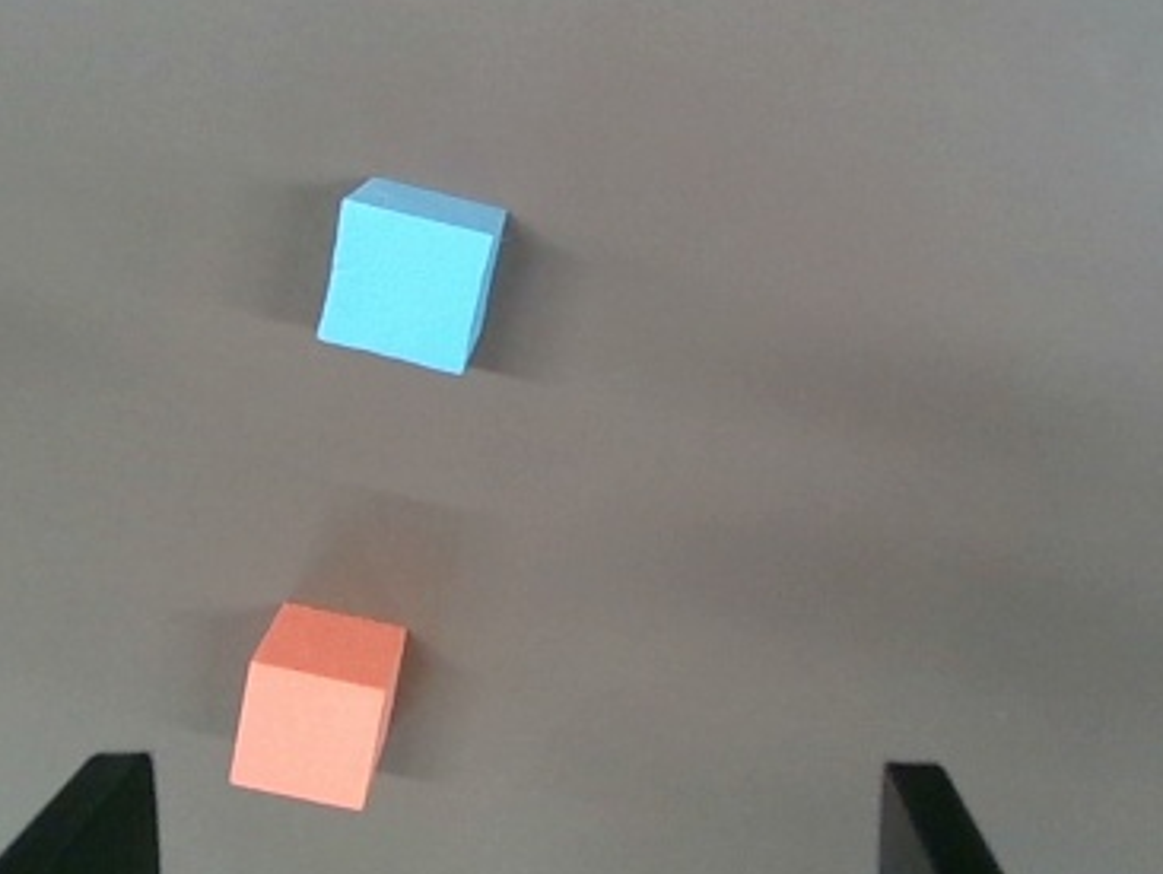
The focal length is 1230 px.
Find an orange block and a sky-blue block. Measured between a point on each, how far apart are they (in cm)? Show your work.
Orange block: at (325, 669), depth: about 54.3 cm
Sky-blue block: at (417, 249), depth: about 47.8 cm
Gap in the image plane: about 18.8 cm
Depth gap = 54.3 - 47.8 = 6.5 cm
Total distance = sqrt(gap in the image plane^2 + depth gap^2) = sqrt(18.8^2 + 6.5^2) = 19.9 cm
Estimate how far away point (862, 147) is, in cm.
52.8
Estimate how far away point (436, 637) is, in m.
0.589
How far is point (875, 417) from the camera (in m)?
0.560
